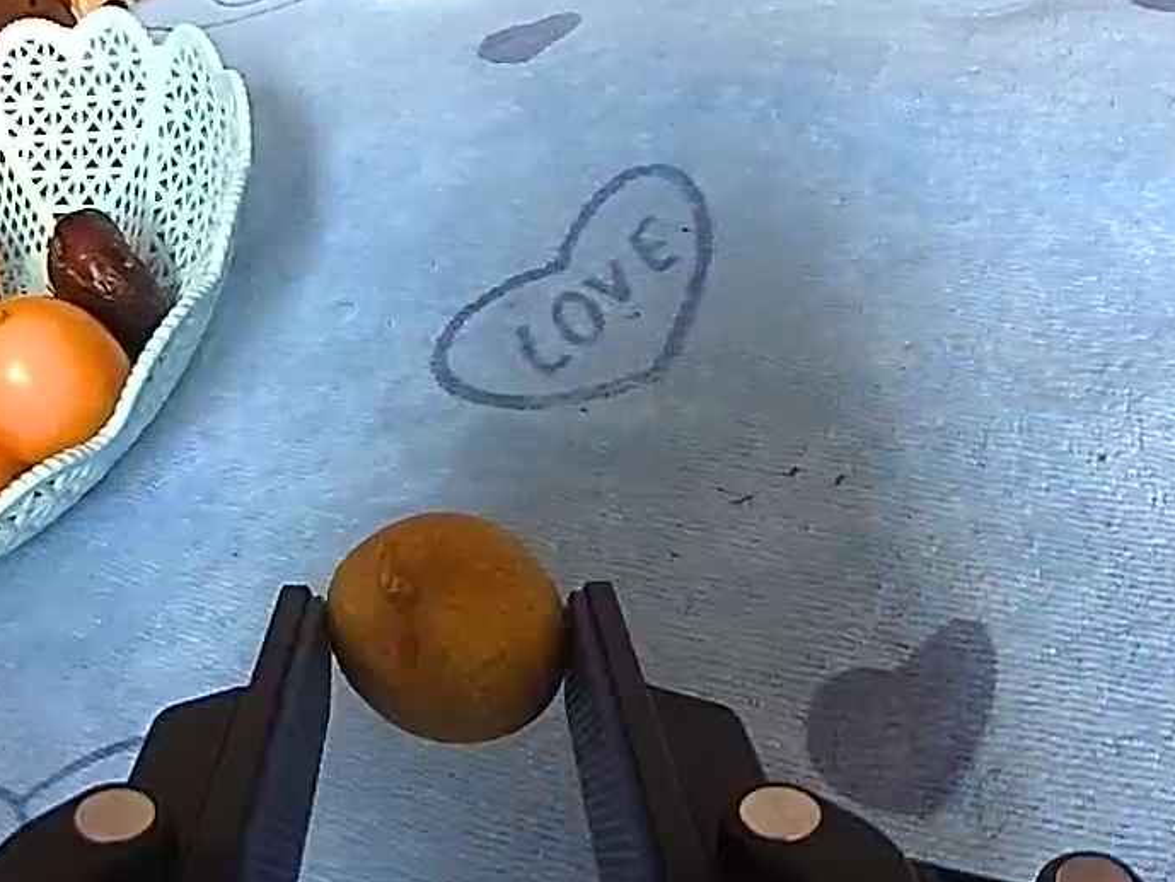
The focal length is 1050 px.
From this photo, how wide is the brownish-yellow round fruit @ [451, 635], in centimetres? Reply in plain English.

I'd say 2.7 centimetres.

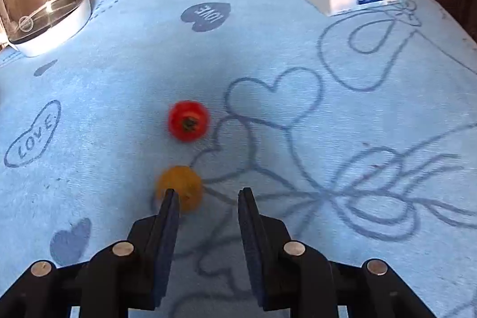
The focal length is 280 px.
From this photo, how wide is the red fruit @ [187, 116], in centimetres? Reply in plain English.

I'd say 2.7 centimetres.

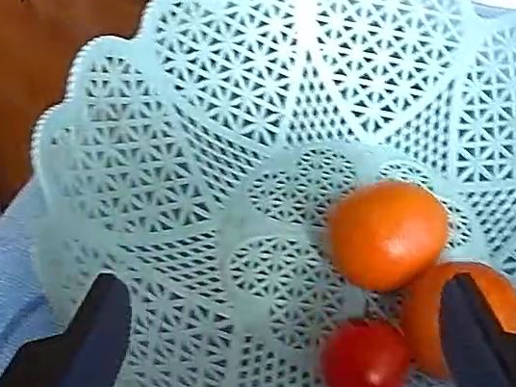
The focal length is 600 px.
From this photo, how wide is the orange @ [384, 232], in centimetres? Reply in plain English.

I'd say 3.9 centimetres.

